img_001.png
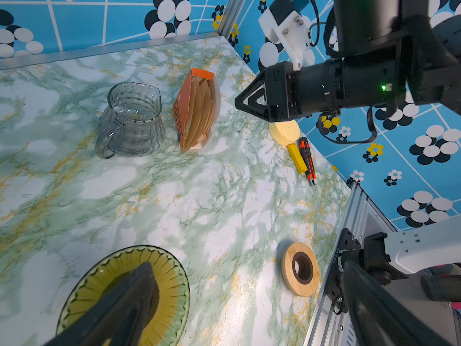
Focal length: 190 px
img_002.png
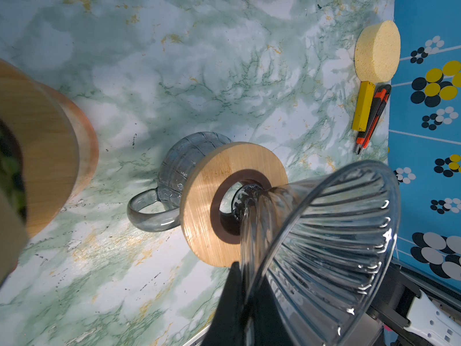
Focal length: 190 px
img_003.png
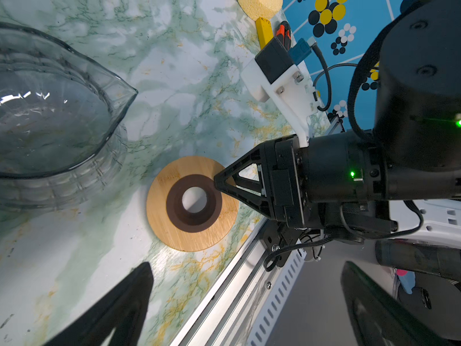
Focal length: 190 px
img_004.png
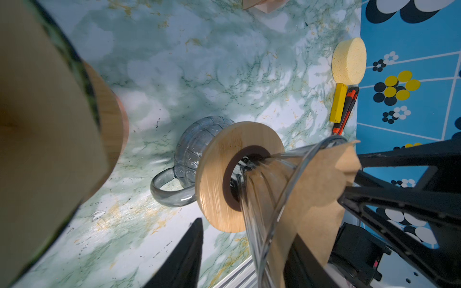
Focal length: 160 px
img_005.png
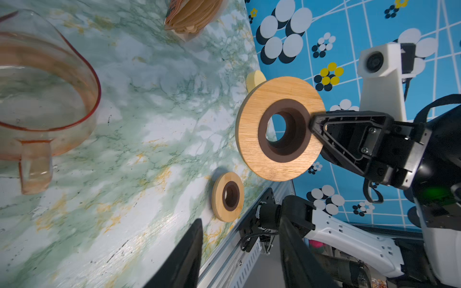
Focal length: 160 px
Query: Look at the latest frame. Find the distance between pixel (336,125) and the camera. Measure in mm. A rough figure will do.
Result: 189
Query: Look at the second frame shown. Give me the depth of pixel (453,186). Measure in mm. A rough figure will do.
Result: 423
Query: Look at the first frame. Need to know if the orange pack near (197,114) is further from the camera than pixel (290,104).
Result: Yes.
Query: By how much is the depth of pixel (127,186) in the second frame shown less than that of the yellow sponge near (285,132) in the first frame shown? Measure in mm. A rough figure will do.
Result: 347
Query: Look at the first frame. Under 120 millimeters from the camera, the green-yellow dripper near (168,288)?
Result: No.
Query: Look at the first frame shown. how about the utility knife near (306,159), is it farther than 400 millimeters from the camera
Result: Yes.
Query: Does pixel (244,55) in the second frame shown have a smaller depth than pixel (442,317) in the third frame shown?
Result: Yes.
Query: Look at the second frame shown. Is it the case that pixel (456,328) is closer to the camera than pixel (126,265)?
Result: No.
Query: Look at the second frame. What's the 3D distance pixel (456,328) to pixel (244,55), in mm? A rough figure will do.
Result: 502
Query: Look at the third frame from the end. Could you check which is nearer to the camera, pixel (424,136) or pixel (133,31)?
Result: pixel (424,136)
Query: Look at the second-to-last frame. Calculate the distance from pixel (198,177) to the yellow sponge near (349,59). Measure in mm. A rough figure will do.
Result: 415
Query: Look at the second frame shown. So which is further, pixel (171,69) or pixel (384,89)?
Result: pixel (384,89)
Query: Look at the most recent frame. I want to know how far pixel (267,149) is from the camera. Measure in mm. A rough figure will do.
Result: 156
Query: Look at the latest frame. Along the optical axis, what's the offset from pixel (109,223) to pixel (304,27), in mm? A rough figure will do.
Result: 394
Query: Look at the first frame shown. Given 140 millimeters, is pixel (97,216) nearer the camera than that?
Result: No.
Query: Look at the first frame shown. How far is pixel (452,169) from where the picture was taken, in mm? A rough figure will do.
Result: 498
